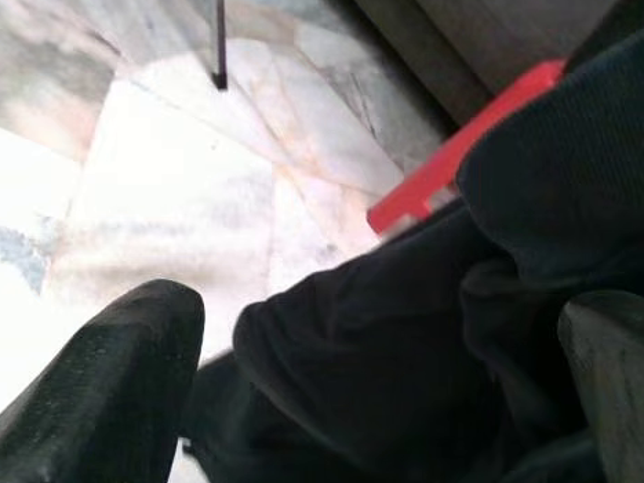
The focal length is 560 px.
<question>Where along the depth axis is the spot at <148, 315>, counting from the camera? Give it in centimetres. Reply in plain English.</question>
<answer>Looking through the camera, the spot at <148, 315> is about 7.9 cm away.</answer>
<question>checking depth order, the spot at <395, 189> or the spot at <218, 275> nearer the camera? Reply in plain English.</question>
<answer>Of the spot at <395, 189> and the spot at <218, 275>, the one in front from the camera's view is the spot at <218, 275>.</answer>
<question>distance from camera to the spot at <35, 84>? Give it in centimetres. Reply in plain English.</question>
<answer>The spot at <35, 84> has a depth from the camera of 88.4 cm.</answer>
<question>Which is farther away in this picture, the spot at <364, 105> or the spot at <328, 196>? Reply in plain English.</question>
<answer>Of the spot at <364, 105> and the spot at <328, 196>, the more remote from the camera is the spot at <364, 105>.</answer>
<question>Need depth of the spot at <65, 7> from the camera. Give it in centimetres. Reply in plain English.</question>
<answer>The spot at <65, 7> has a depth from the camera of 99.2 cm.</answer>
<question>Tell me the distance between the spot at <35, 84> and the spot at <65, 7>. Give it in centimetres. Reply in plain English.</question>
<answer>The spot at <35, 84> and the spot at <65, 7> are 19.4 cm apart.</answer>
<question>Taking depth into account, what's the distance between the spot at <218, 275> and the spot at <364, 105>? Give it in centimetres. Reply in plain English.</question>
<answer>distance from the spot at <218, 275> to the spot at <364, 105> is roughly 57.5 cm</answer>
